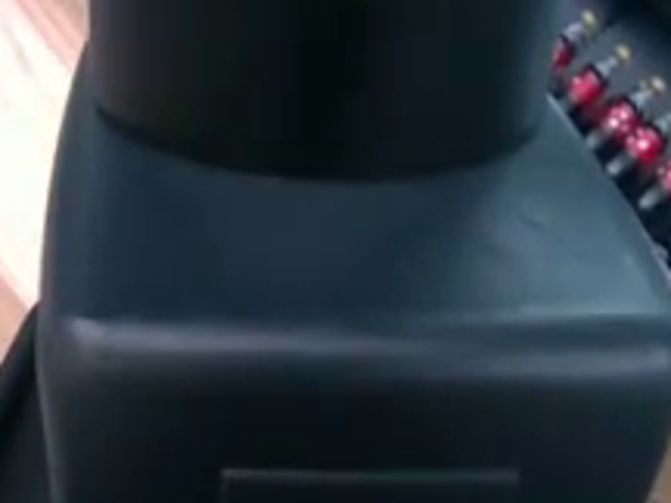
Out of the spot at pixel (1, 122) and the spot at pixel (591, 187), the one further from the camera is the spot at pixel (1, 122).
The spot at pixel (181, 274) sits 2 inches from the camera.
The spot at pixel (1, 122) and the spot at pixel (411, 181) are 17 inches apart.
